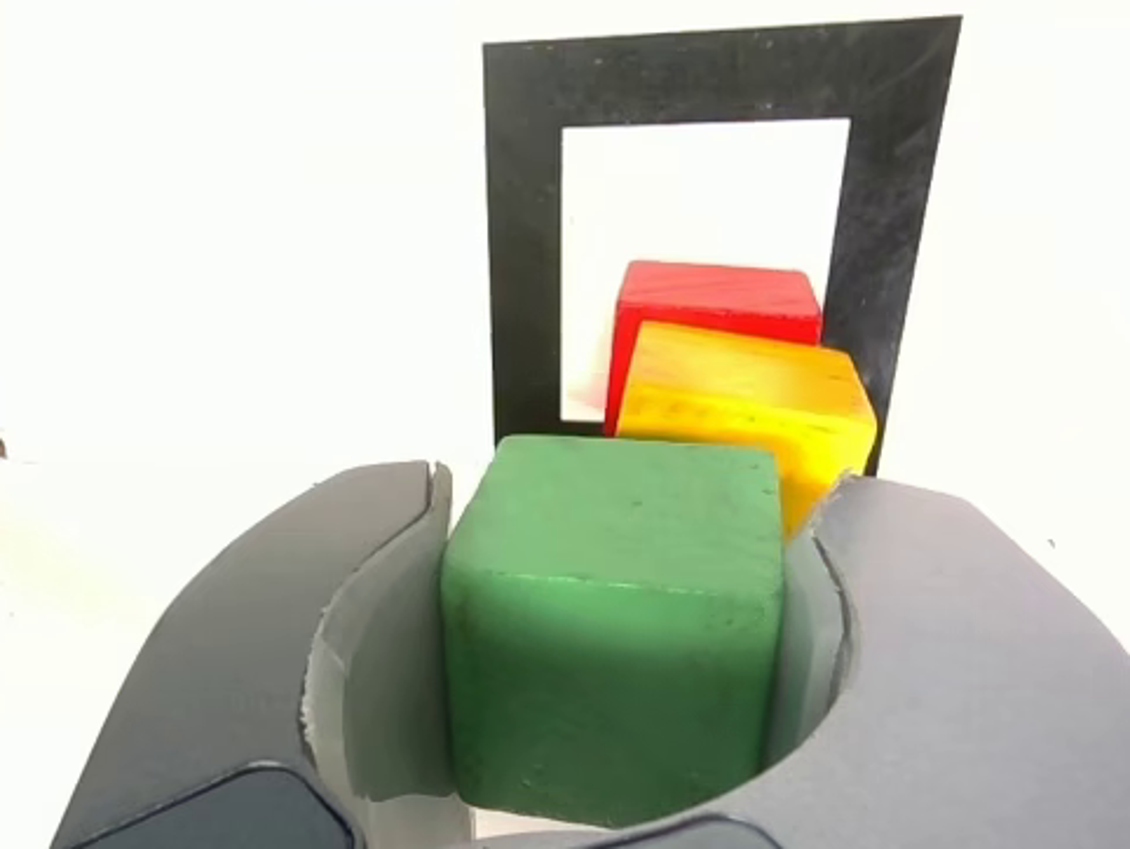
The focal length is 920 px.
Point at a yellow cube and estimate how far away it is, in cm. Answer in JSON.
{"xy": [718, 388], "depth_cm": 14.8}
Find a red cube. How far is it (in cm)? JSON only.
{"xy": [723, 299], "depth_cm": 18.4}
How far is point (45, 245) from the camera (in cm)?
25.2
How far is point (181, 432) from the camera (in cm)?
27.1
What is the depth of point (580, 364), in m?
0.232
